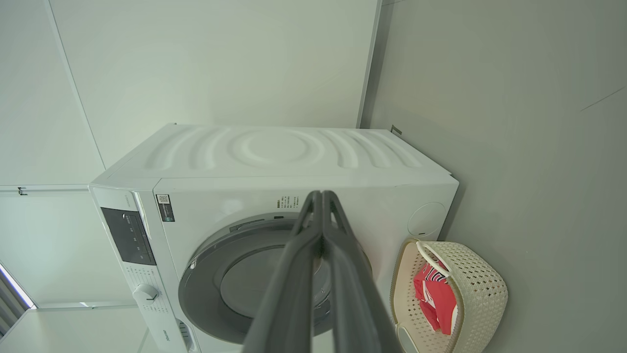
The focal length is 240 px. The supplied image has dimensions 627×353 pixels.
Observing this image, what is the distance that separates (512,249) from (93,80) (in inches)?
51.70

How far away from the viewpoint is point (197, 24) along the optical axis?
792mm

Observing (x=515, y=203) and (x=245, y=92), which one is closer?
(x=515, y=203)

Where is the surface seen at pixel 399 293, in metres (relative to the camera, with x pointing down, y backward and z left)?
(0.264, -0.657, -0.239)

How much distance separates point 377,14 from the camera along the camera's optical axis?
83.3 centimetres

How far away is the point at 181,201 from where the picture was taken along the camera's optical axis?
1.587 ft

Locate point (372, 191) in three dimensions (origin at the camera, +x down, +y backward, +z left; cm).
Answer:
(-1.2, -51.9, -12.9)

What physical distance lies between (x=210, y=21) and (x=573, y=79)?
95.9 cm

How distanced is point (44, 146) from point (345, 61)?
1.19 m

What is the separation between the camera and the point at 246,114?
97.6 centimetres

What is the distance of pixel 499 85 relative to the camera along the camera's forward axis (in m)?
0.45

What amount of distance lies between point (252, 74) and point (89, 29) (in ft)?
1.74

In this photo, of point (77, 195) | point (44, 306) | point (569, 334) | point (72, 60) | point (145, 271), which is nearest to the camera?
point (569, 334)

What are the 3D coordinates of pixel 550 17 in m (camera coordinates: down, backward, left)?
(-0.277, -0.341, -0.367)

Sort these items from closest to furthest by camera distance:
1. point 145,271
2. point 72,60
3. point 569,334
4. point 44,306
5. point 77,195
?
point 569,334 → point 145,271 → point 72,60 → point 77,195 → point 44,306

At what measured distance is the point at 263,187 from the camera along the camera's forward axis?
499 mm

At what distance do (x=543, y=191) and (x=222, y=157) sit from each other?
0.65 meters

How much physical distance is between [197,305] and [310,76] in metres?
0.85

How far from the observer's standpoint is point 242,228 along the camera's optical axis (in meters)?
0.52

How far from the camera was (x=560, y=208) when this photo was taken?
354 millimetres

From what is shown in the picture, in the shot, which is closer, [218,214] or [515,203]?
[515,203]

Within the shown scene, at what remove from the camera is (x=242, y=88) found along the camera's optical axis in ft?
3.02
